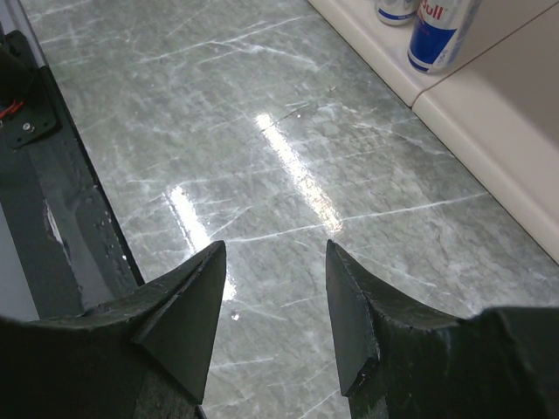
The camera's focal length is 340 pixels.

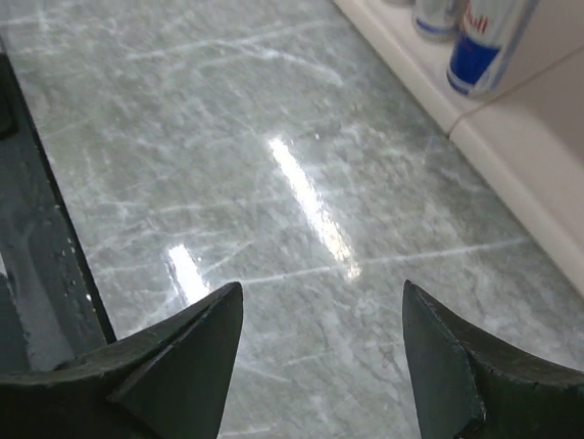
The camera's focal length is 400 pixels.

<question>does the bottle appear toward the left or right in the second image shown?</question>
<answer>Right</answer>
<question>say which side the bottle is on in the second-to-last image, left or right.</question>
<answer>Right</answer>
